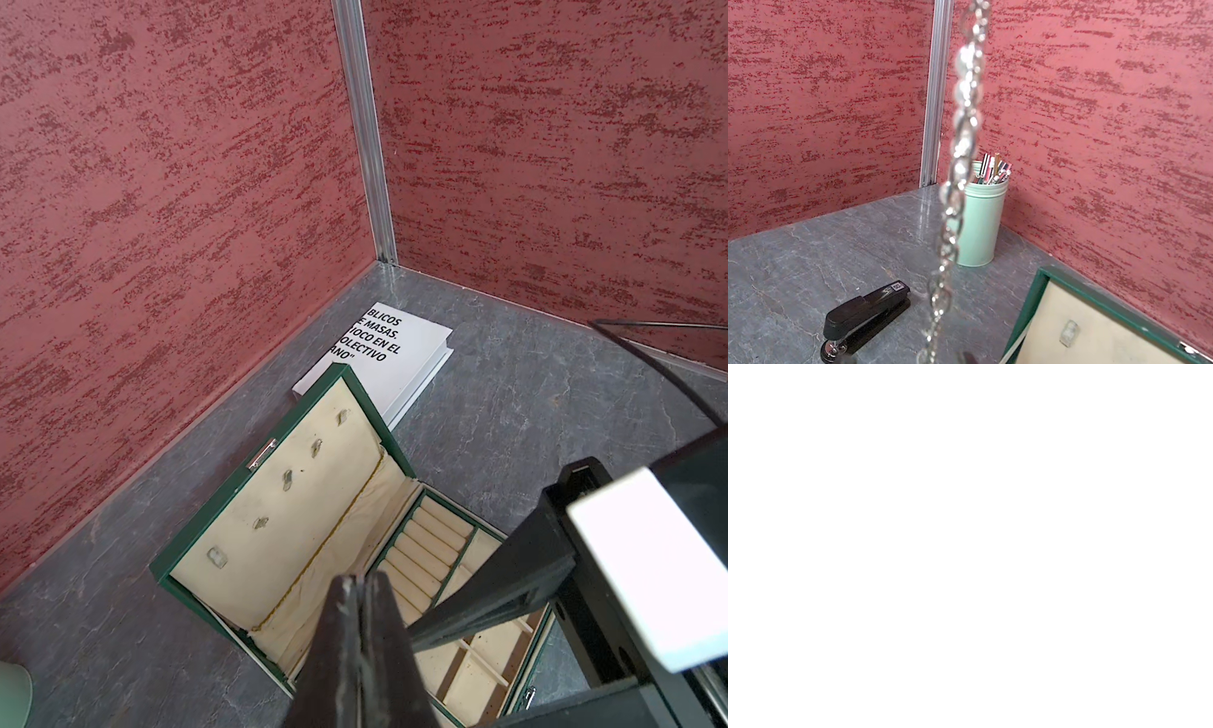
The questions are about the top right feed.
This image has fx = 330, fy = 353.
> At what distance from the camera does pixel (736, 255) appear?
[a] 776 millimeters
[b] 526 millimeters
[b] 526 millimeters
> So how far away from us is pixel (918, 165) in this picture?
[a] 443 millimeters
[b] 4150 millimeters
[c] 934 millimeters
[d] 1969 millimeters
[c] 934 millimeters
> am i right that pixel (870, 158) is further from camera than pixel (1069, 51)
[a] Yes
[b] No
[a] Yes
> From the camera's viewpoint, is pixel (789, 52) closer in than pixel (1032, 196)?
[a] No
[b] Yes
[b] Yes
